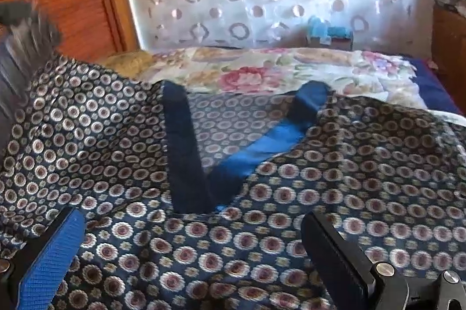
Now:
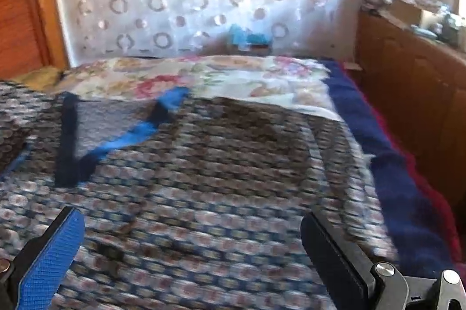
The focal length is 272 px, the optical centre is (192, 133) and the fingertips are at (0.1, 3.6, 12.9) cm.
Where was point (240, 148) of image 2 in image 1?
[404, 162]
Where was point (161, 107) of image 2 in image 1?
[304, 105]
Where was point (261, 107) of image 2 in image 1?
[413, 112]
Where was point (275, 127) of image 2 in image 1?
[437, 139]
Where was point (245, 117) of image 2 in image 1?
[399, 123]
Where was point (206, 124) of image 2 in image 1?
[359, 130]
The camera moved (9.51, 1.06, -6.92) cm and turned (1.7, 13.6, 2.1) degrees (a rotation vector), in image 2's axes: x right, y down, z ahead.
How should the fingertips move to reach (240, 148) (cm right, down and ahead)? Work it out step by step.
In image 1: (404, 162)
Lens distortion: too large to triangulate
Estimated depth ≈ 30.4 cm
Right of the camera = (x - centre x) * depth / focal length = (240 - 192) * 30.4 / 272 = 5.4 cm
Down from the camera = (y - centre y) * depth / focal length = (148 - 133) * 30.4 / 272 = 1.7 cm
Offset = (right, down, depth) - fingertips = (5.4, 1.7, 30.4) - (0.1, 3.6, 12.9) = (5.3, -1.9, 17.5) cm
Would closing now pinch that exact spot? no
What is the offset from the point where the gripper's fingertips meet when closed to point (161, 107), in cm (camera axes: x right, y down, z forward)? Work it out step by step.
In image 1: (304, 105)
Lens distortion: too large to triangulate
Estimated depth ≈ 38.1 cm
Right of the camera = (x - centre x) * depth / focal length = (161 - 192) * 38.1 / 272 = -4.3 cm
Down from the camera = (y - centre y) * depth / focal length = (107 - 133) * 38.1 / 272 = -3.6 cm
Offset = (right, down, depth) - fingertips = (-4.3, -3.6, 38.1) - (0.1, 3.6, 12.9) = (-4.4, -7.2, 25.2) cm
Would closing now pinch that exact spot? no
